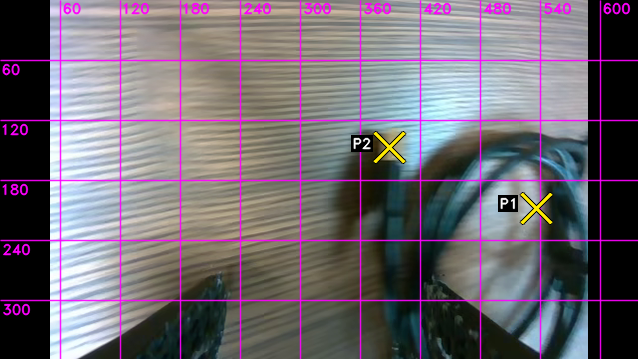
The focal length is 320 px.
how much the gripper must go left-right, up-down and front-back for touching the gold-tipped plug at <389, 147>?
Head 0.023 meters to the right, 0.030 meters up and 0.044 meters forward.
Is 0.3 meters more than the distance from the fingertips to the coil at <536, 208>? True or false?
true
